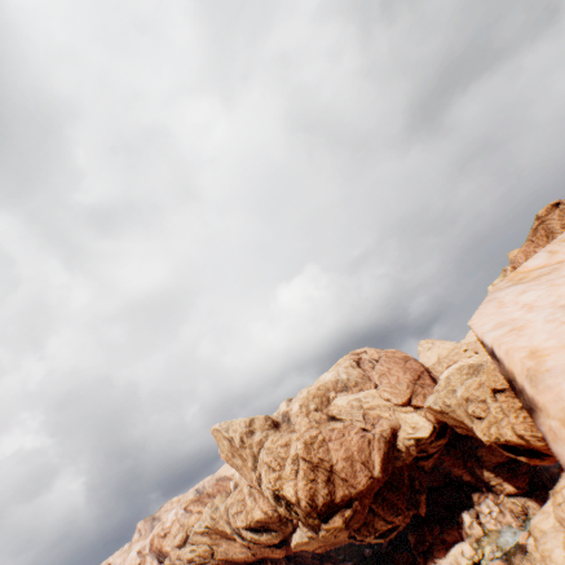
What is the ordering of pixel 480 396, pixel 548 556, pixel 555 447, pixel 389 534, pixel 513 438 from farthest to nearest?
pixel 389 534
pixel 480 396
pixel 513 438
pixel 548 556
pixel 555 447

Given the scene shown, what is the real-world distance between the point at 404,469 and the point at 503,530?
66.6 ft

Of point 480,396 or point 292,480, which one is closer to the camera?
point 480,396

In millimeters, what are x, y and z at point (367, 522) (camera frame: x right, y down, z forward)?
(15217, 44350, 78866)

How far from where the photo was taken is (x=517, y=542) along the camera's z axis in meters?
77.2

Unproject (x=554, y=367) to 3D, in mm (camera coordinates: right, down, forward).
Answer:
(3896, 1245, 6554)

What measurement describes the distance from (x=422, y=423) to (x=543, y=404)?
81793 mm

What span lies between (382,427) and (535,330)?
7670cm

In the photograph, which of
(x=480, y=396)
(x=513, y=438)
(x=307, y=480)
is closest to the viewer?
(x=513, y=438)

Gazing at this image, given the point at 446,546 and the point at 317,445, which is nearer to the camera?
the point at 317,445

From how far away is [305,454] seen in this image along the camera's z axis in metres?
71.7

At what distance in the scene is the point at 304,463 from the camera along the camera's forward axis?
71630 millimetres

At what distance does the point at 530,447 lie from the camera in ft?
193

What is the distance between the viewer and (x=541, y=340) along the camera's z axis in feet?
23.5

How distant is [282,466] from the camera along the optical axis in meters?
73.4

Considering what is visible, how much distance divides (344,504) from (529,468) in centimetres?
3972

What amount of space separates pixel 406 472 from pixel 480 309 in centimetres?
8159

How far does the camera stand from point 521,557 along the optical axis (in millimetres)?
71333

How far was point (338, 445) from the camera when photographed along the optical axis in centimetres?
7359

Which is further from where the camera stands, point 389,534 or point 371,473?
point 389,534

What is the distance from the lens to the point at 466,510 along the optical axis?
3338 inches

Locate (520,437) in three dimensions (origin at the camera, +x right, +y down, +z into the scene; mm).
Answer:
(29467, 19551, 56167)

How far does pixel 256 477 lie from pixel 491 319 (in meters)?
79.0
